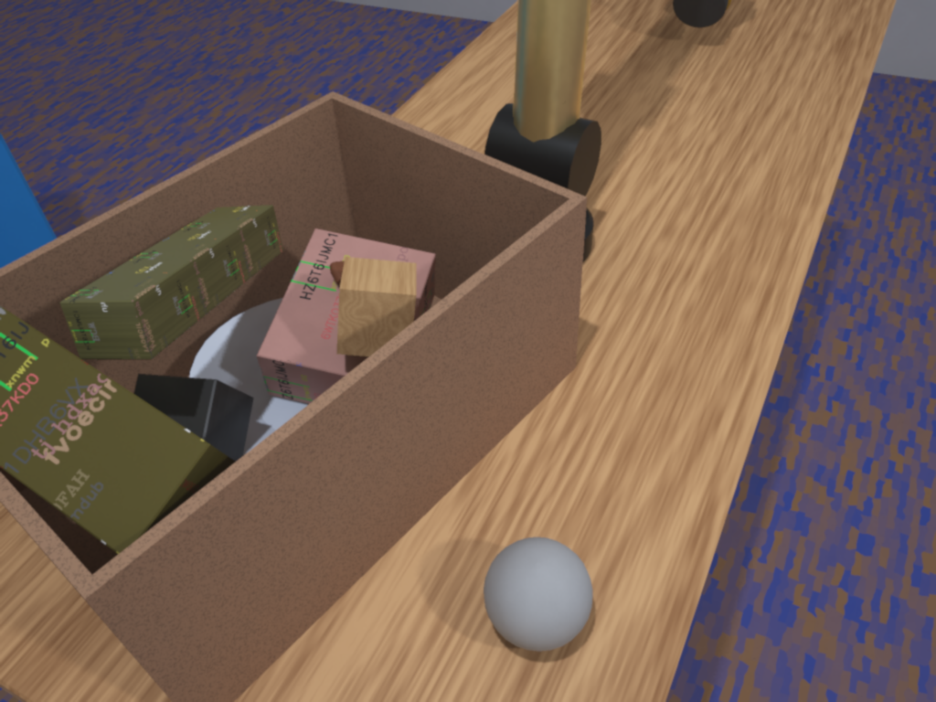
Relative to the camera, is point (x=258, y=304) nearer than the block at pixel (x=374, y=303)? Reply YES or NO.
NO.
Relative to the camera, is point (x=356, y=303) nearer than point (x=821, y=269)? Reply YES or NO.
YES.
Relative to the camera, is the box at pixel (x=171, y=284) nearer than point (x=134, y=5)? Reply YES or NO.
YES.
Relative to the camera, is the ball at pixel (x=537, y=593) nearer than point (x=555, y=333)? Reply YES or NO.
YES.
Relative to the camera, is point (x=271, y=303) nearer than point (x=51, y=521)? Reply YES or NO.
NO.
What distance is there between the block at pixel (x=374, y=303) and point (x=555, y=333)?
Around 15.1 centimetres.
